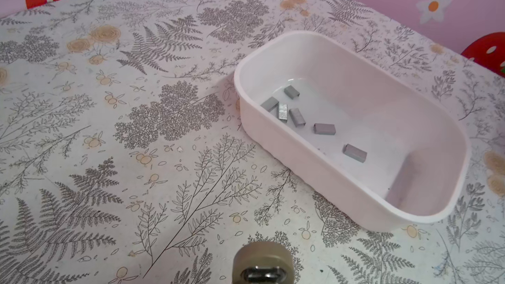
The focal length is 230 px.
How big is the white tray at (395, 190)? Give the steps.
Physical span ≈ 24.6 cm
Opposite edges: (256, 50), (452, 207)
Span in pixels = √((452 − 256)² + (207 − 50)²) = 251 px
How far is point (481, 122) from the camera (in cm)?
37.3
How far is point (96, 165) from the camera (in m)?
0.245
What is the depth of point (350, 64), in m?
0.303
